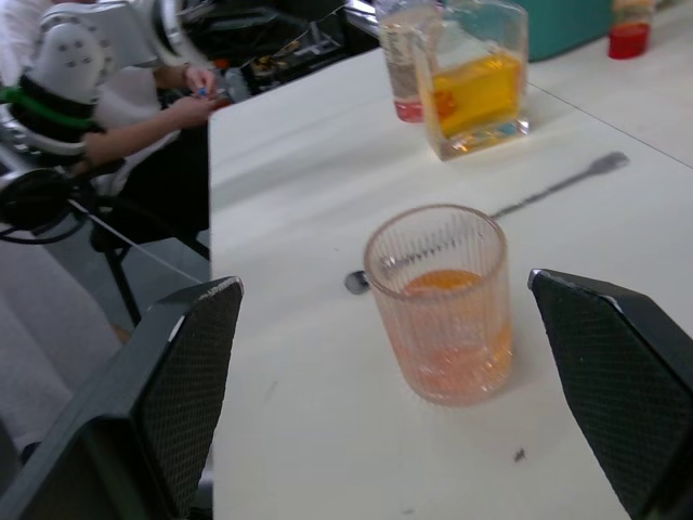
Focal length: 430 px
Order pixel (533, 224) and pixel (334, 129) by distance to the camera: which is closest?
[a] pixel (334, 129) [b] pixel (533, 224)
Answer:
[b]
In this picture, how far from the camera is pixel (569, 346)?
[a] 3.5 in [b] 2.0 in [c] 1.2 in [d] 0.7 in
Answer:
[a]
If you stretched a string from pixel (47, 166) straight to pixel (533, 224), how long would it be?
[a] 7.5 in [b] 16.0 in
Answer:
[b]
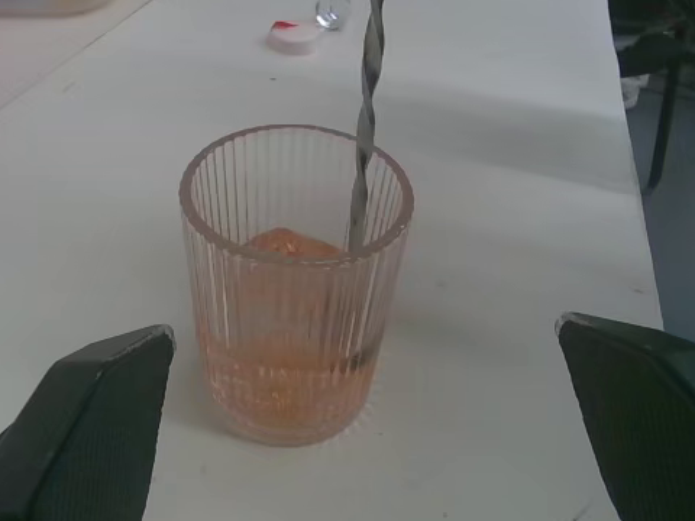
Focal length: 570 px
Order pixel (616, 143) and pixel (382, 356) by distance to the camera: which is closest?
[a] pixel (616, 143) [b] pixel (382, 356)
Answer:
[b]
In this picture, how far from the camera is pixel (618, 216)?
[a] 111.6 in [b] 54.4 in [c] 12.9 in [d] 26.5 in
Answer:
[c]
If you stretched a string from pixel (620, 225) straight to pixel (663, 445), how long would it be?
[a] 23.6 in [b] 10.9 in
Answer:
[b]
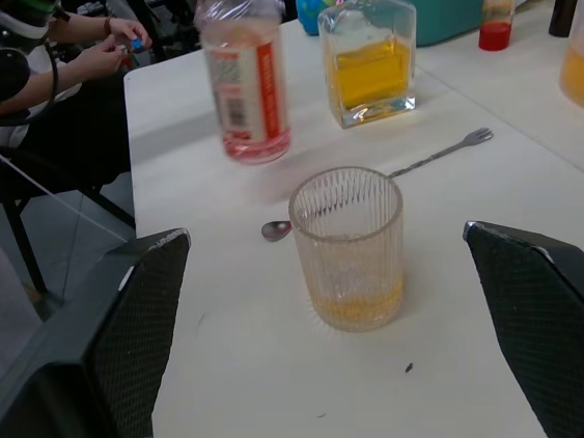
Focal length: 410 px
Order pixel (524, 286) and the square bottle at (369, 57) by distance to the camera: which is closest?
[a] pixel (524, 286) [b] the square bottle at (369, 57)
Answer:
[a]
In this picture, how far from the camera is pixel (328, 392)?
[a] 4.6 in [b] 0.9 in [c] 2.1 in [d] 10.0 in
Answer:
[d]
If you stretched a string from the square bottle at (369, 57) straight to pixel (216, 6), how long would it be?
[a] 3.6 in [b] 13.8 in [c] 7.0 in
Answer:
[c]
